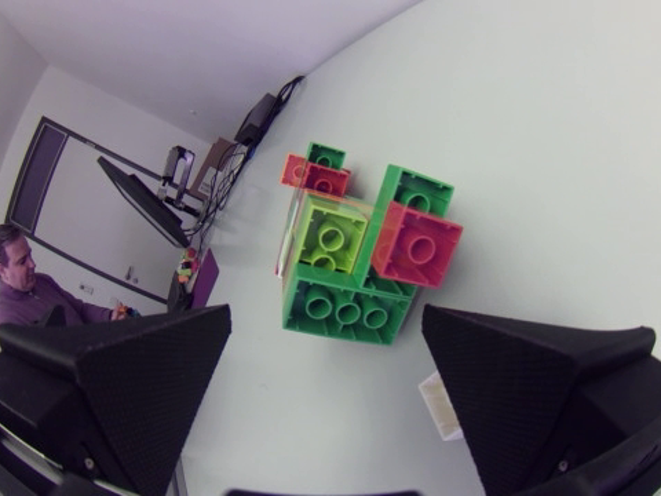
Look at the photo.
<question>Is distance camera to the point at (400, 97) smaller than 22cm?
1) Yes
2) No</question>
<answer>2</answer>
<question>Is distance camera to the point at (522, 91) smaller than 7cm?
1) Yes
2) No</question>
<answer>2</answer>
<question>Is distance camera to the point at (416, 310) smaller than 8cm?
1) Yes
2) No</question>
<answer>2</answer>
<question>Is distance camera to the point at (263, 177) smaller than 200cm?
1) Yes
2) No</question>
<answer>1</answer>
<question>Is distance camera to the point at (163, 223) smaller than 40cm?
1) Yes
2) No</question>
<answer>2</answer>
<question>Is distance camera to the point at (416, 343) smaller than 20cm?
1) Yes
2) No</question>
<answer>1</answer>
